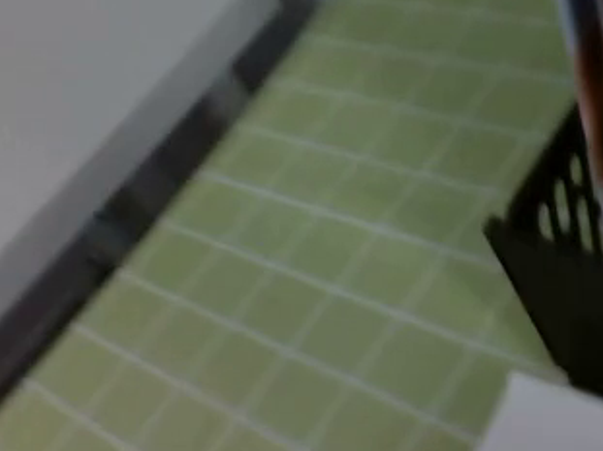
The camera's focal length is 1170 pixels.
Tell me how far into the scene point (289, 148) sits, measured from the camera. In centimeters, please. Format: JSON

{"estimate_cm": 68.7}

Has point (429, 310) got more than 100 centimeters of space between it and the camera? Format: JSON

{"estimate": false}

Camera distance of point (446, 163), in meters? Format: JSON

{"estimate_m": 0.612}

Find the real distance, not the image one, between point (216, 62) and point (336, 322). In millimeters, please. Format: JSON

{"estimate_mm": 318}

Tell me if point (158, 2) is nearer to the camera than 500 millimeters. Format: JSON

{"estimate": false}

